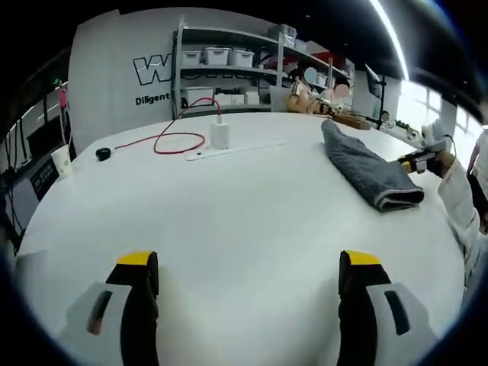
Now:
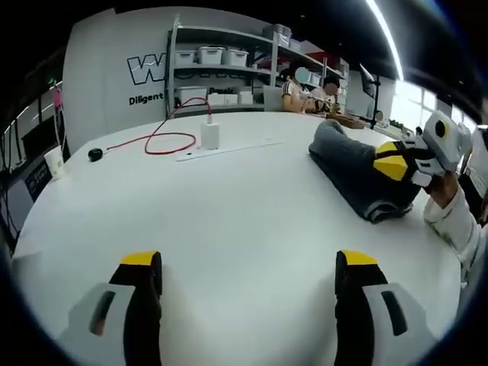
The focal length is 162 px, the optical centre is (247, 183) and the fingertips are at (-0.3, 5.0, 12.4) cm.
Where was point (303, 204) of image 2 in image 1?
[312, 203]
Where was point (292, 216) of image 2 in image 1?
[301, 214]
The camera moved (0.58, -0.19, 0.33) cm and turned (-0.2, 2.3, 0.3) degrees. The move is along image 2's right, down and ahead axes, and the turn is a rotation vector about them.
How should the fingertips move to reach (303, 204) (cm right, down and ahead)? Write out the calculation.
Match in image 1: (312, 203)
Lens distortion: small
With the camera's turn undone = (312, 203) rotated by (0.2, -2.3, -0.3) degrees = (305, 202)
Parallax in x = 305 - 303 = 2 px, too small to triangulate
Estimated depth ≈ 20.1 cm
Right of the camera ≈ 7.3 cm
Down from the camera ≈ 2.8 cm
From the fingertips = (right, down, depth) - fingertips = (7.3, 2.8, 20.1) - (-0.3, 5.0, 12.4) = (7.6, -2.2, 7.7) cm
Between the fingers? no
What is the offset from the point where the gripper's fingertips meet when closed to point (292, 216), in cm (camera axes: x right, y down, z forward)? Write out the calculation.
Match in image 1: (301, 214)
Lens distortion: small
With the camera's turn undone = (301, 214) rotated by (0.2, -2.3, -0.3) degrees = (294, 213)
Parallax in y = 213 - 216 = -3 px, too small to triangulate
Estimated depth ≈ 18.2 cm
Right of the camera ≈ 5.2 cm
Down from the camera ≈ 3.8 cm
From the fingertips = (right, down, depth) - fingertips = (5.2, 3.8, 18.2) - (-0.3, 5.0, 12.4) = (5.5, -1.2, 5.8) cm
Between the fingers? no
